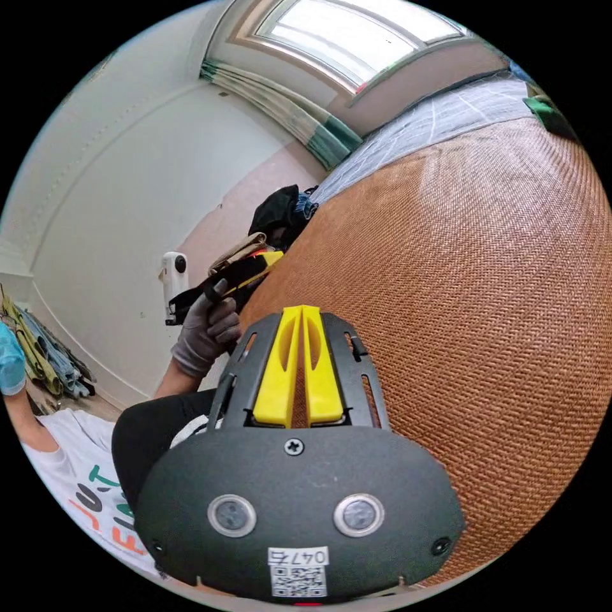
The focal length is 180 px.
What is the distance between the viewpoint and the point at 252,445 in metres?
0.043

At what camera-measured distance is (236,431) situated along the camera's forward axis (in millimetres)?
47

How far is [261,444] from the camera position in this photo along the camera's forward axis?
4.4 centimetres

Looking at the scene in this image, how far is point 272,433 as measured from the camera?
0.155 feet

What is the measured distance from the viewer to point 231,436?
1.77 inches

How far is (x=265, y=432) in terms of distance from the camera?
0.047 meters
